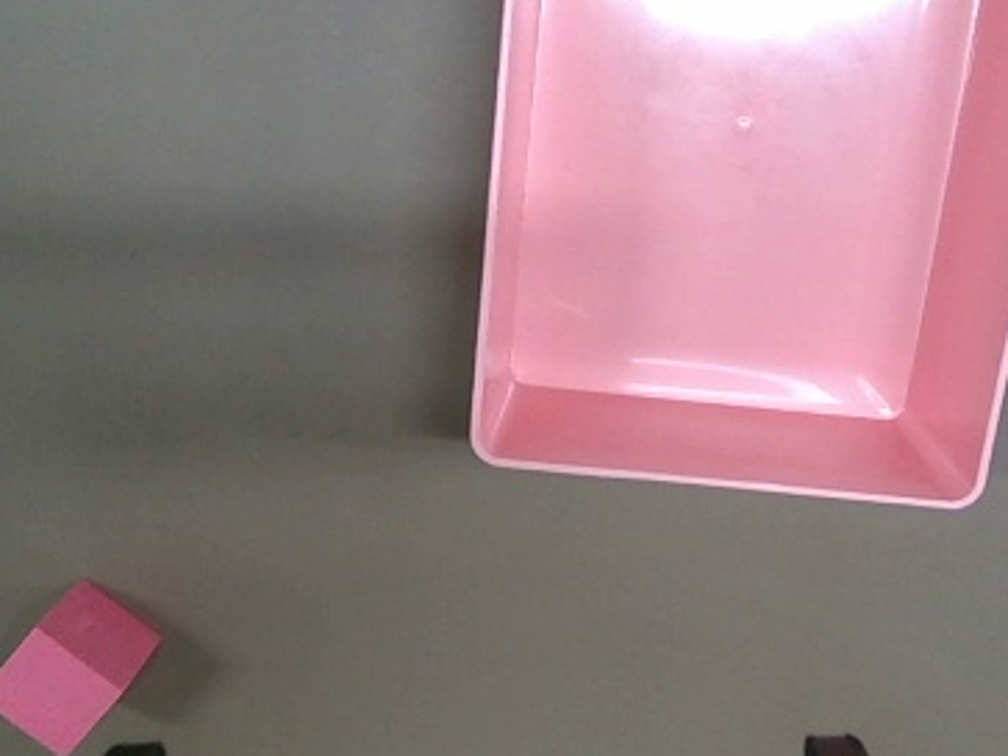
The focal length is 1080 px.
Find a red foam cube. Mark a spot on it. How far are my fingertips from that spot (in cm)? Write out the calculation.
Where the fingertips would meet: pixel (488, 754), depth ≈ 16.4 cm
Red foam cube: pixel (81, 657), depth ≈ 59.3 cm
Forward = object depth - fingertip depth = 59.3 - 16.4 = 42.9 cm
Right of the fingertips ≈ -25.4 cm
Down from the fingertips ≈ 10.4 cm
Straight-line distance = √(forward² + right² + down²) = √(42.9² + (-25.4)² + 10.4²) = 50.9 cm
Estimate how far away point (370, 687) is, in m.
0.65
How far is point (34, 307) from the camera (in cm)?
59.1
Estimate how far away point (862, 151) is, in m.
0.55
